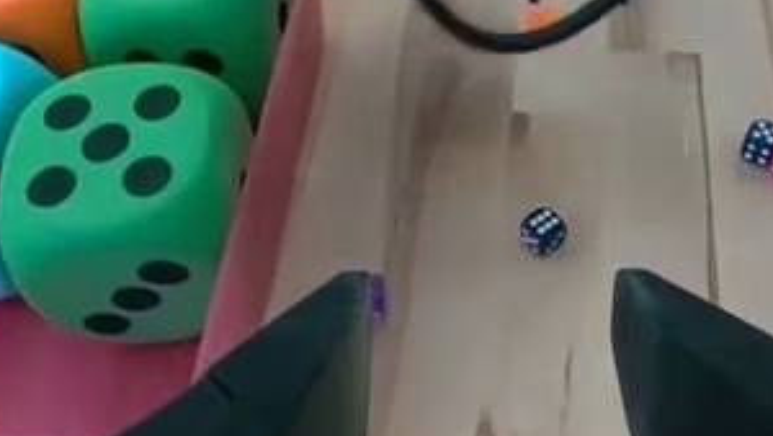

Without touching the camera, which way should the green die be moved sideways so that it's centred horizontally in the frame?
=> right
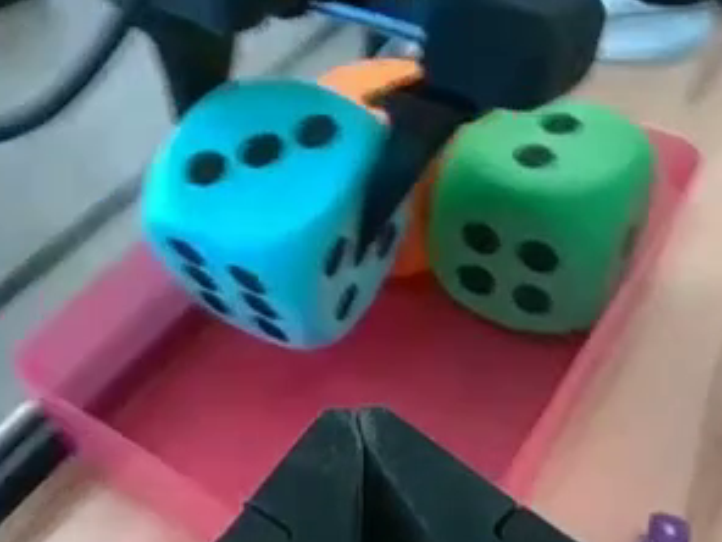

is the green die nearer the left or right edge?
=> right
